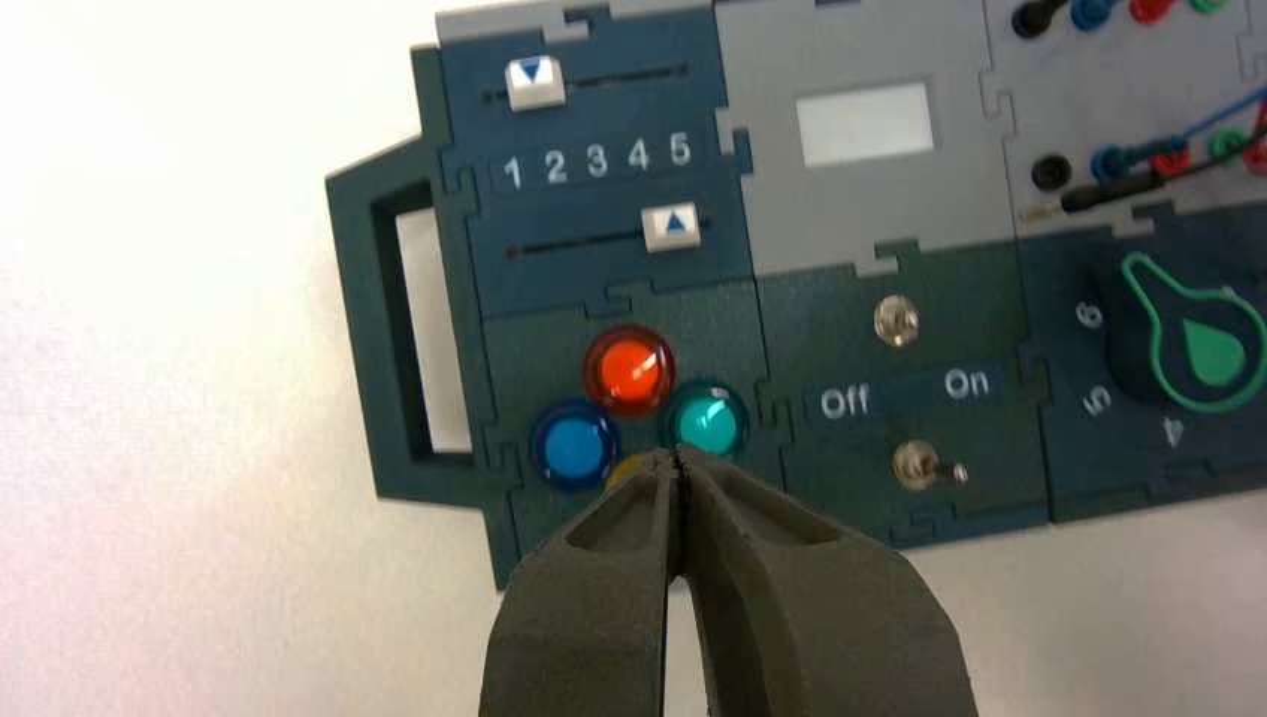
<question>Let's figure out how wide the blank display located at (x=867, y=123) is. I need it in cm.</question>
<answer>around 2.5 centimetres</answer>
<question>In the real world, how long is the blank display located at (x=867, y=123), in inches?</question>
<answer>around 1.9 inches</answer>
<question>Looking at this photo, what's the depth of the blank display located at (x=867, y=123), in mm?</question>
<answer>around 234 millimetres</answer>
